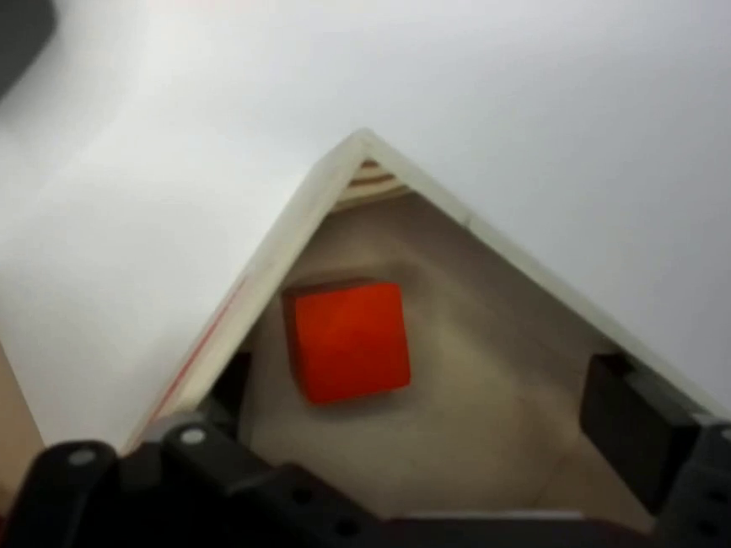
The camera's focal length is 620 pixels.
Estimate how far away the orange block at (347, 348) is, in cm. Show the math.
Real size ≈ 3.3 cm
Endpoints: (340, 286), (354, 397)
Apparent size = √((354 - 340)² + (397 - 286)²) = 112 px
Depth = focal length · real size / apparent size = 620 · 3.3 / 112 = 18.3 cm
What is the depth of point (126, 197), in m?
0.186
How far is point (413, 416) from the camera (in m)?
0.205
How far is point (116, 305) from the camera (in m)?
0.188
